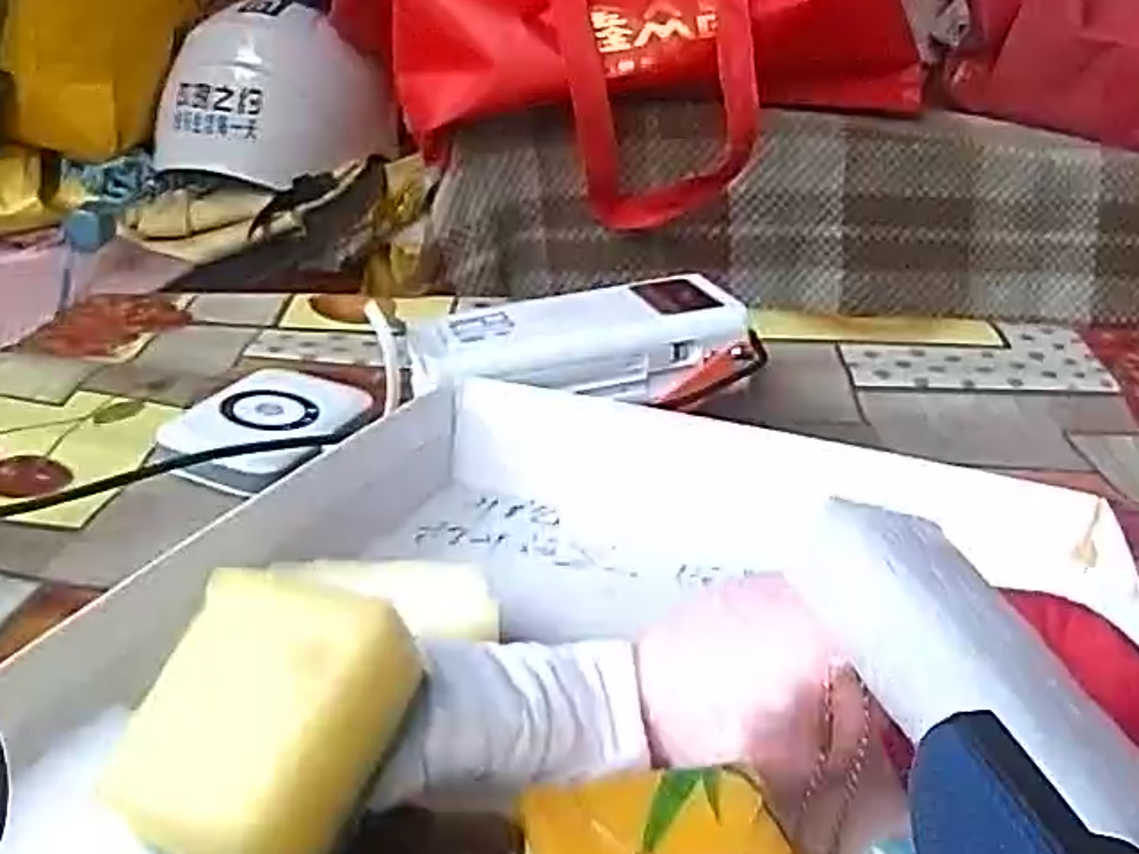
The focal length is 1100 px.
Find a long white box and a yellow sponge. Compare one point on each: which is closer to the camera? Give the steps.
Long white box: pixel (575, 335), depth ≈ 46.3 cm
Yellow sponge: pixel (267, 735), depth ≈ 18.4 cm
Compare the depths: 18.4 < 46.3
Closer: yellow sponge
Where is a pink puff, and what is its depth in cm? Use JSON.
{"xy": [739, 682], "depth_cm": 22.5}
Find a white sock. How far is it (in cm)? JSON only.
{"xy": [533, 710], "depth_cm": 22.6}
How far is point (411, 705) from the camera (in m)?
0.21
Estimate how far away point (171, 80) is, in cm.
85.9
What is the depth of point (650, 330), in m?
0.47
